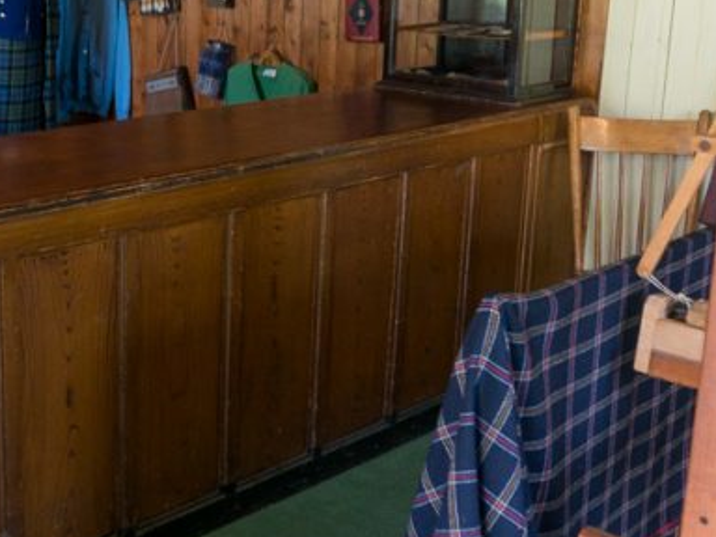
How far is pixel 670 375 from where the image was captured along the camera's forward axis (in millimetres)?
1506

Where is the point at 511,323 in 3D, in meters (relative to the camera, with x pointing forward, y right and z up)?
(2.04, 0.24, -0.09)

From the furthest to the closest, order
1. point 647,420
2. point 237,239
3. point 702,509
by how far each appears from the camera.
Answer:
point 237,239, point 647,420, point 702,509

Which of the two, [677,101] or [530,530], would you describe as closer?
[530,530]

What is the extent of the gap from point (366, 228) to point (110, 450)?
1.01 metres

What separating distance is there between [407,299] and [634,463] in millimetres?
1262

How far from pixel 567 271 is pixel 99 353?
2.06 m

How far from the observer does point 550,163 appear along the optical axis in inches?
166

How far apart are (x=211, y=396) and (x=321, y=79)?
7.65 feet

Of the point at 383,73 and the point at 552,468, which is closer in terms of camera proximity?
the point at 552,468

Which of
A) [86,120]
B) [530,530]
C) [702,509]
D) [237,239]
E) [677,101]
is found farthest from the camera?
[86,120]

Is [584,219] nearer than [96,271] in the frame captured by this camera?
No

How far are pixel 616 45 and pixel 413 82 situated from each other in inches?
26.6

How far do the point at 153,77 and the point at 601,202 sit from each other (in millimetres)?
2131

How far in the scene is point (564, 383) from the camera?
2201 mm

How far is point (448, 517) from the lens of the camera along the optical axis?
2066 millimetres

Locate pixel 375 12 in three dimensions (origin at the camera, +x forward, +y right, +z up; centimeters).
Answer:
(482, 6, 99)

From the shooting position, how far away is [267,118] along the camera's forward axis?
3.69 meters

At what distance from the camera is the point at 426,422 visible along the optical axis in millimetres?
3922

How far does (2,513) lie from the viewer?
8.68 feet

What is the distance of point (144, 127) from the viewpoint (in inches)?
135

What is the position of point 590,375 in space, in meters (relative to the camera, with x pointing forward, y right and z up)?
(2.28, 0.40, -0.19)

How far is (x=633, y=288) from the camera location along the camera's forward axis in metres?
2.33
